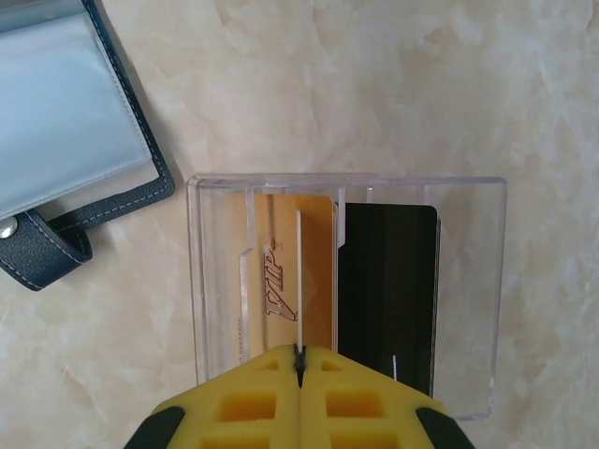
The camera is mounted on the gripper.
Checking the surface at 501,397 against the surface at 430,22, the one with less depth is the surface at 430,22.
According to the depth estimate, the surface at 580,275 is 263 mm from the camera.
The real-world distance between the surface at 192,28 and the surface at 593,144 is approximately 267 mm.
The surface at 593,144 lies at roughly 251 mm from the camera.
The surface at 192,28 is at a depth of 156 mm.
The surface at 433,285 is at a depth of 138 mm.
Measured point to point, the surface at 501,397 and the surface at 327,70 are 240 mm apart.
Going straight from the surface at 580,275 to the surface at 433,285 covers 197 mm.
